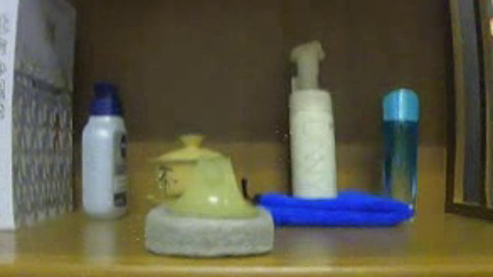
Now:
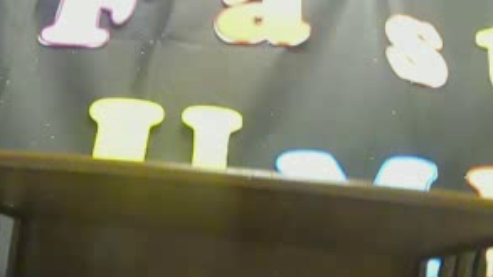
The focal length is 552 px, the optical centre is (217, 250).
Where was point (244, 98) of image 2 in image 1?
out of view
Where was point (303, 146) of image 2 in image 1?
out of view
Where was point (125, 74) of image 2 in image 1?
out of view
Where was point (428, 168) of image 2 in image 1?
out of view
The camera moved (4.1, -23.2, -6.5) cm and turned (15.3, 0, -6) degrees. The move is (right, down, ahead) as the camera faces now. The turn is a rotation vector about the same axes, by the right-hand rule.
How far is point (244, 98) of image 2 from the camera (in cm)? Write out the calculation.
Match in image 1: out of view, so can't triangulate
Depth by eye ≈ 120.7 cm
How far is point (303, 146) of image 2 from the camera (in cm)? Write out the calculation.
Match in image 1: out of view, so can't triangulate
Depth by eye ≈ 118.3 cm
